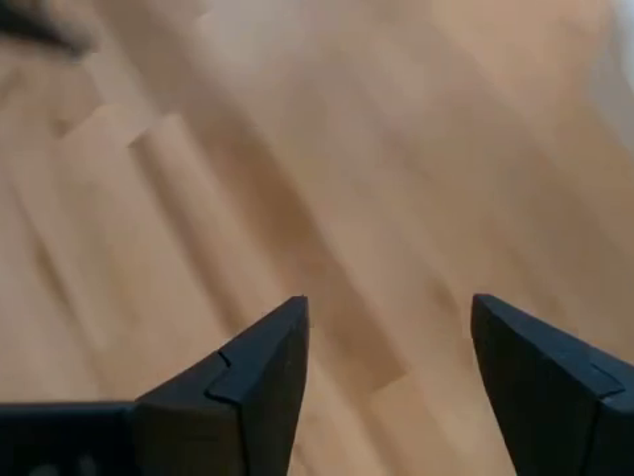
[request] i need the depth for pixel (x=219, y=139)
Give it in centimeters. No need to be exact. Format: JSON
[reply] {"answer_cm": 30}
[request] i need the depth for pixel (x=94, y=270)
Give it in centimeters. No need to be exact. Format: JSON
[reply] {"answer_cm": 31}
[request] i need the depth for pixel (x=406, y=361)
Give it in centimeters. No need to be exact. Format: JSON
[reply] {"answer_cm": 25}
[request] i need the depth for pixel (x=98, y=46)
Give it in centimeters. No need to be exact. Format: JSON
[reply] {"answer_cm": 33}
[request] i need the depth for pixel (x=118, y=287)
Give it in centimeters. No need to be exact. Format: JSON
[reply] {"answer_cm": 31}
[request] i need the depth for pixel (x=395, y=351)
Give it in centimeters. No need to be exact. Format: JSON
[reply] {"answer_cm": 25}
